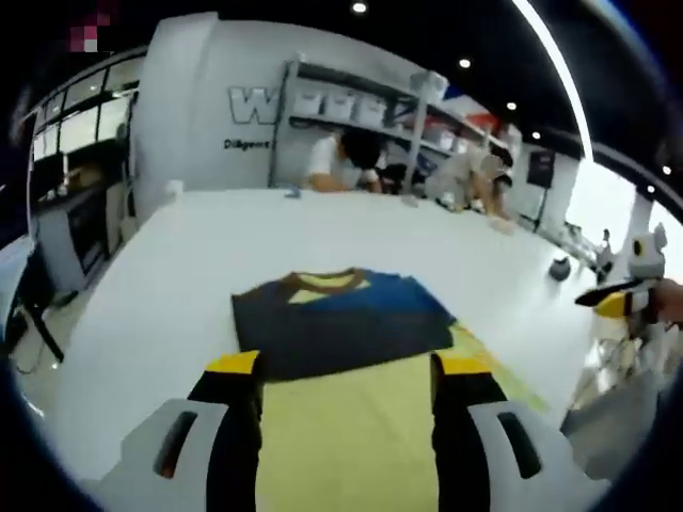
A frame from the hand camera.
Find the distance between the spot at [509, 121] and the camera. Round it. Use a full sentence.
Seen from the camera, the spot at [509, 121] lies at a depth of 3.3 metres.
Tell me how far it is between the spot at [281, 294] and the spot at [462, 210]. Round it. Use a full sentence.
The estimated distance from the spot at [462, 210] to the spot at [281, 294] is 1.4 metres.
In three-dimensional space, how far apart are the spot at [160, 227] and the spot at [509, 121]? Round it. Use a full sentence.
Measured in 3D, the distance from the spot at [160, 227] to the spot at [509, 121] is 5.7 metres.
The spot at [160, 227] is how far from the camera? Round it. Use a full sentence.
Looking through the camera, the spot at [160, 227] is about 0.5 metres away.
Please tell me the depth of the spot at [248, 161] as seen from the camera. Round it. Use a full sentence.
Seen from the camera, the spot at [248, 161] lies at a depth of 2.3 metres.
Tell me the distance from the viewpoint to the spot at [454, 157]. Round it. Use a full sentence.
The distance between the camera and the spot at [454, 157] comes out to 1.7 metres.
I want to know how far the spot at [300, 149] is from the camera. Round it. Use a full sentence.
The spot at [300, 149] sits 2.5 metres from the camera.
